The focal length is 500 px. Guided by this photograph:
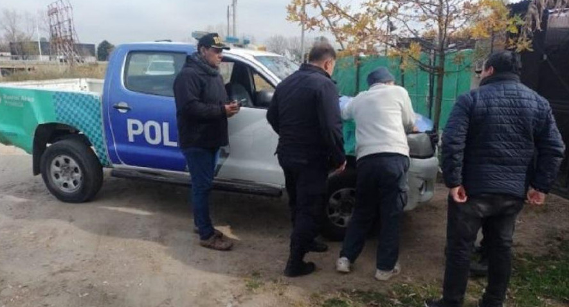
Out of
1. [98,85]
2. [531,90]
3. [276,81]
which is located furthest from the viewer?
[98,85]

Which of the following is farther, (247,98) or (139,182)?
(139,182)

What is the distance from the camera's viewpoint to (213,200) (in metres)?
6.02

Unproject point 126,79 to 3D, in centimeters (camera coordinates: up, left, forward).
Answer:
(79, 168, 525)

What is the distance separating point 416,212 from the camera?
220 inches

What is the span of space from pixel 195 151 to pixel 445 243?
2497 millimetres

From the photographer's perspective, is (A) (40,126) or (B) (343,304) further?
(A) (40,126)

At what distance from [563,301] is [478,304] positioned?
2.13ft

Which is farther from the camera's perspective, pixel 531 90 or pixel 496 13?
pixel 496 13

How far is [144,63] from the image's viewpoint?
206 inches

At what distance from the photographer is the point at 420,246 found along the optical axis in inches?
182

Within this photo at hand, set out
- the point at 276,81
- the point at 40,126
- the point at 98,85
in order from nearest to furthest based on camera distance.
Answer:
the point at 276,81
the point at 40,126
the point at 98,85

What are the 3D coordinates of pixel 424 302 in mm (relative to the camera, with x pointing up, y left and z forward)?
(-1061, -999, 3536)

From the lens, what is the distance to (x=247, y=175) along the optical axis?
4879 millimetres

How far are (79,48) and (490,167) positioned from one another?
41643 mm

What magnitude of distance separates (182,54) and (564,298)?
3.99 m

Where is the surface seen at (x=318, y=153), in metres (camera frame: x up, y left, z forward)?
(0.00, -0.26, 3.79)

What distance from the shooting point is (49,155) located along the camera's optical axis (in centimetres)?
563

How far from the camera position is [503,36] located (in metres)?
5.66

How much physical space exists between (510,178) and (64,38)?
102ft

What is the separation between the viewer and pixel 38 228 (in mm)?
5008

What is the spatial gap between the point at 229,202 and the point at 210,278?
2.05 meters

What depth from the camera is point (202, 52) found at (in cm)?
434
